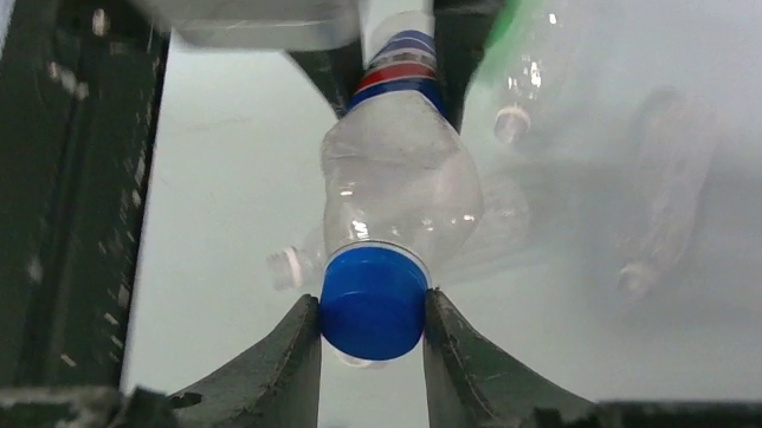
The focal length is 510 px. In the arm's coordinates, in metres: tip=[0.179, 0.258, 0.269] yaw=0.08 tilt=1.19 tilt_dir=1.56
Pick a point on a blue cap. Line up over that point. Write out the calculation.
Blue cap: pixel (375, 286)
Going straight down, the gripper lands at: (372, 301)
Offset right in the picture ≈ -0.002 m
Offset up in the picture ≈ 0.001 m
Picture right, in the arm's axes = (cos(yaw), sin(yaw)) = (cos(0.08), sin(0.08)) = (0.997, 0.080)
Picture up, in the arm's axes = (-sin(yaw), cos(yaw)) = (-0.080, 0.997)
Move = offset right · picture right + offset up · picture up = -0.002 · (0.997, 0.080) + 0.001 · (-0.080, 0.997) = (-0.002, 0.001) m
Target = tip + move = (0.179, 0.258) + (-0.002, 0.001) = (0.177, 0.259) m
Distance to move = √((-0.002)² + 0.001²) = 0.002 m
Lined up before moving (within 0.02 m)? 0.002 < 0.02, so yes
